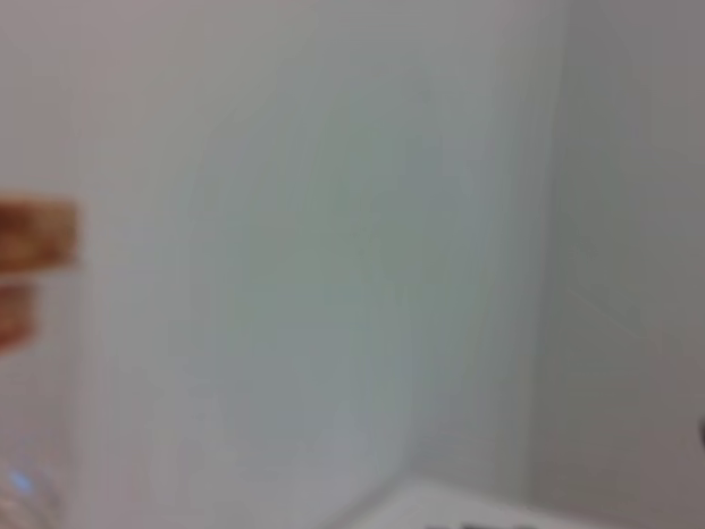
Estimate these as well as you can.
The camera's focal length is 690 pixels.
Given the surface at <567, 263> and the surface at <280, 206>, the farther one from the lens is the surface at <567, 263>.
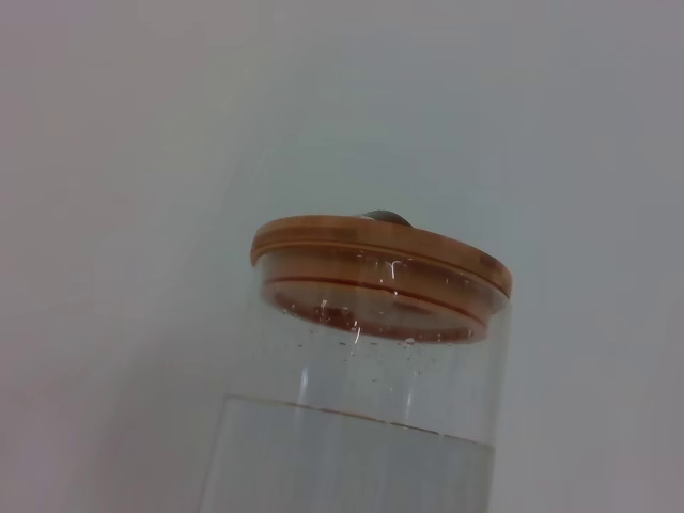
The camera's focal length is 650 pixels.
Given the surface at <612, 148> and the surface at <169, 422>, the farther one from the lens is the surface at <612, 148>.
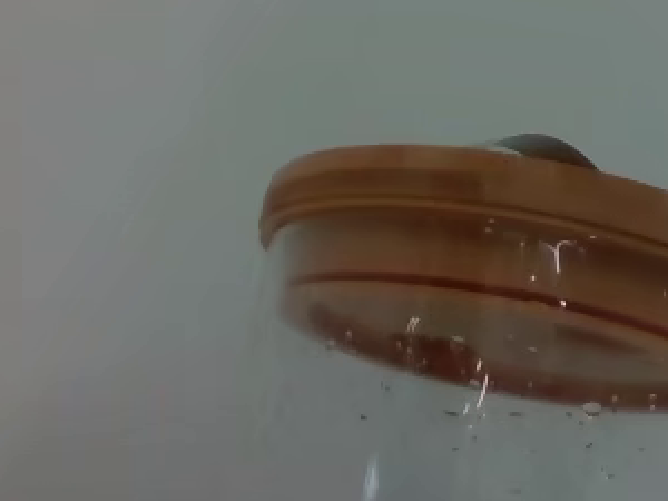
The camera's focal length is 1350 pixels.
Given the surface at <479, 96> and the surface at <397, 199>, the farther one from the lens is the surface at <479, 96>.
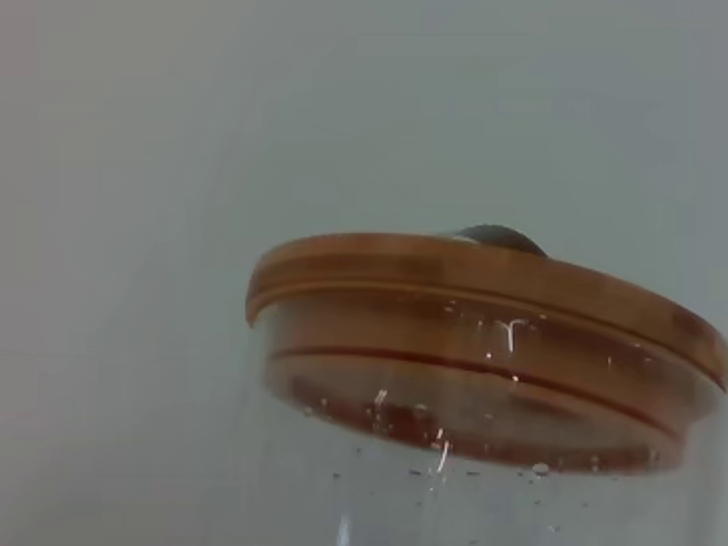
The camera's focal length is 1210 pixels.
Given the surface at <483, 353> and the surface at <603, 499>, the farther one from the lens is the surface at <603, 499>.
